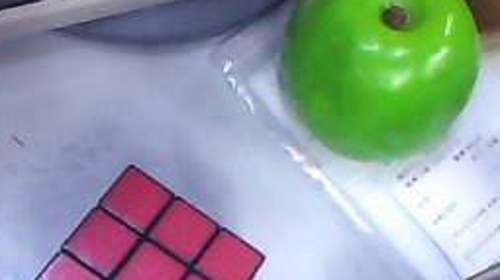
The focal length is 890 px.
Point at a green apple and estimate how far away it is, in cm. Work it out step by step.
Pixel: (381, 49)
Edges: (283, 55), (477, 55)
Size in the image = 477 − 283 = 194 px
Physical size ≈ 7.6 cm
Depth = focal length × physical size / size in the image = 890 × 7.6 / 194 = 34.9 cm
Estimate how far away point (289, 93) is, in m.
0.363
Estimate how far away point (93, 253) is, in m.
0.295
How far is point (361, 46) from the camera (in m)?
0.329
